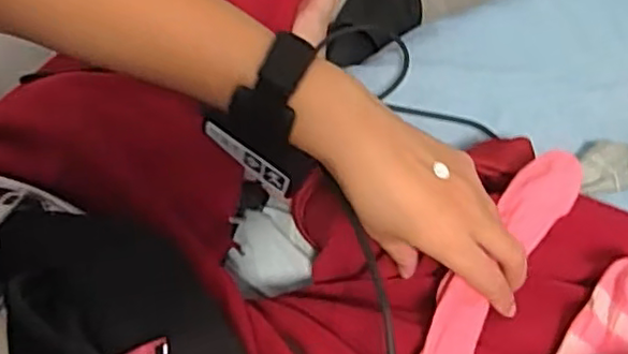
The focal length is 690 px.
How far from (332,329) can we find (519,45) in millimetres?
315

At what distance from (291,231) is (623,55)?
340 mm

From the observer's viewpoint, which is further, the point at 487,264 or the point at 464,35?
the point at 464,35

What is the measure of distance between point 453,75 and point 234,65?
0.297 m

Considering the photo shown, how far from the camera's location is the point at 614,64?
1.954 feet

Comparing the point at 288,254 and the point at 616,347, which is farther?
the point at 288,254

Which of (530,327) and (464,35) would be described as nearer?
(530,327)

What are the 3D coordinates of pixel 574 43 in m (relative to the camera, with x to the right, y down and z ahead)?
(0.238, -0.122, 0.603)

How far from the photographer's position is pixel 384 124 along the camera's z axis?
39.0 cm

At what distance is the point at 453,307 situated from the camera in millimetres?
431

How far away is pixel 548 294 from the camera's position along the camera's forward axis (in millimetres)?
431

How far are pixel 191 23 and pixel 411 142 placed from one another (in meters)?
0.136

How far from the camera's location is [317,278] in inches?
21.58

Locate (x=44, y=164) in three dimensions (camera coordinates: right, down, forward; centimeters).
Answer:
(-18.3, -0.8, 50.3)

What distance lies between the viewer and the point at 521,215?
0.463m

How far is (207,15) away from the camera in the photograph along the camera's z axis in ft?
1.206

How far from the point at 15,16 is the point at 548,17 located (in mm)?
438

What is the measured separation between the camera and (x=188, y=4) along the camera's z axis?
1.205 feet

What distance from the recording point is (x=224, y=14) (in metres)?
0.374

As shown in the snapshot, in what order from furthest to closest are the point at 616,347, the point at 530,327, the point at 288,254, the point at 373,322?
the point at 288,254
the point at 373,322
the point at 530,327
the point at 616,347

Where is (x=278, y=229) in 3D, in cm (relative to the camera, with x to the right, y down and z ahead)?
(-2.9, 4.6, 61.0)

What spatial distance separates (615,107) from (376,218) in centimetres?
31.8

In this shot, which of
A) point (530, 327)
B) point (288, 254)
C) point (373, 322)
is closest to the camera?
point (530, 327)
